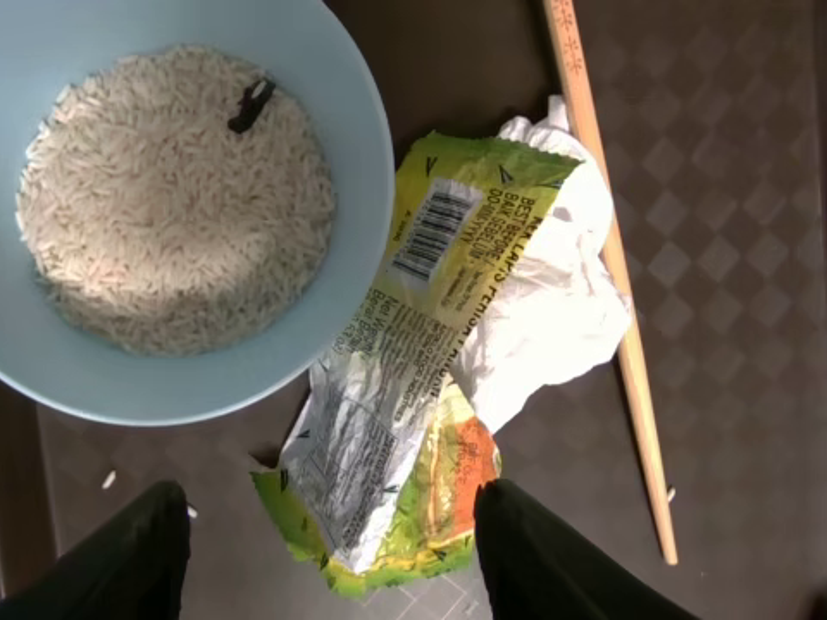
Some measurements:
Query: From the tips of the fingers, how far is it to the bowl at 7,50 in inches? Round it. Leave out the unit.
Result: 6
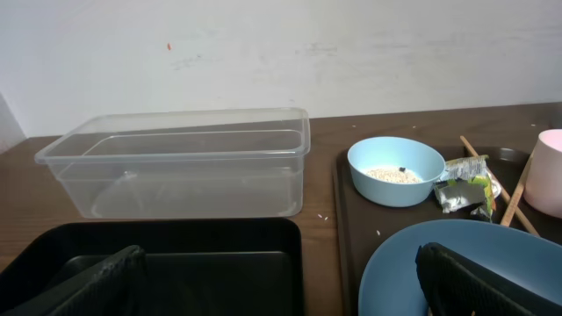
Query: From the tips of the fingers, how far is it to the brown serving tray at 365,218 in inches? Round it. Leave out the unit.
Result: 11
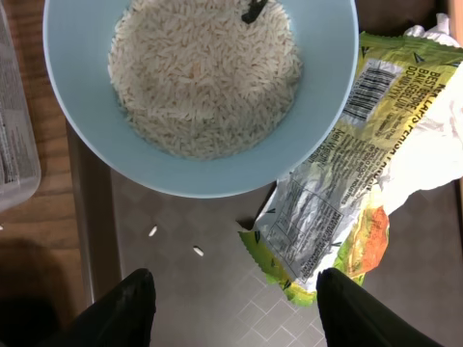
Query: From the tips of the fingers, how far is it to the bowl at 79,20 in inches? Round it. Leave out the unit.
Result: 5
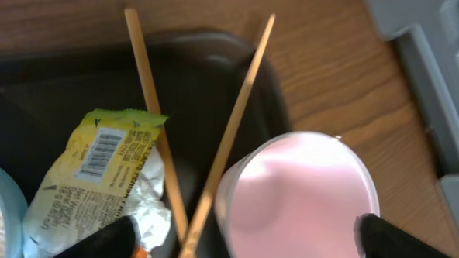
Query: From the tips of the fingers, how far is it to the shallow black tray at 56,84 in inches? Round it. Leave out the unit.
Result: 6
